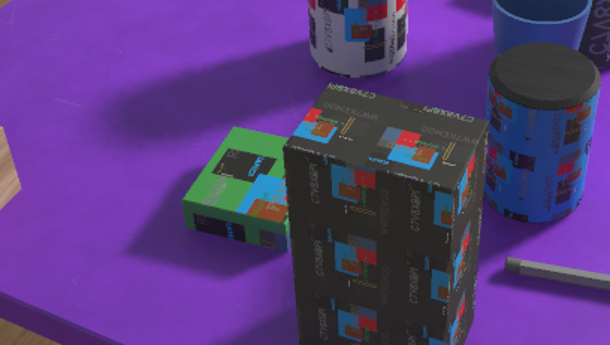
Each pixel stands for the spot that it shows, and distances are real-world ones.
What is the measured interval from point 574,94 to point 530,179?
71mm

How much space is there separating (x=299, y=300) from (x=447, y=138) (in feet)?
0.481

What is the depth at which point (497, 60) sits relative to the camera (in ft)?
2.256

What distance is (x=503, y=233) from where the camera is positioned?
0.720m

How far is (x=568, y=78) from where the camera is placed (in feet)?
2.194

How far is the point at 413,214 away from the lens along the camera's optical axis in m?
0.535

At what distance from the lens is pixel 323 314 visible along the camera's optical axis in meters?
0.621

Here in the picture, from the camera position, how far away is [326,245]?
580 millimetres

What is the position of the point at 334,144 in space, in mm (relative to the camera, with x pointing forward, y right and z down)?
(543, 15, -15)

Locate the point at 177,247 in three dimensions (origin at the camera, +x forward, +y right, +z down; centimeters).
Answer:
(72.8, -8.8, 5.1)

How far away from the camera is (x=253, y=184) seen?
2.395 feet

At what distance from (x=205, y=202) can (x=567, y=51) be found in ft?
0.877

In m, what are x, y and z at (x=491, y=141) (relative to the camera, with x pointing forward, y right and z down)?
(0.701, 0.127, -0.021)

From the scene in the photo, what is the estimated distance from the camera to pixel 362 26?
0.820m

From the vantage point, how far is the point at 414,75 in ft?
2.831

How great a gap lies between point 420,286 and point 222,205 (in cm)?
19.5
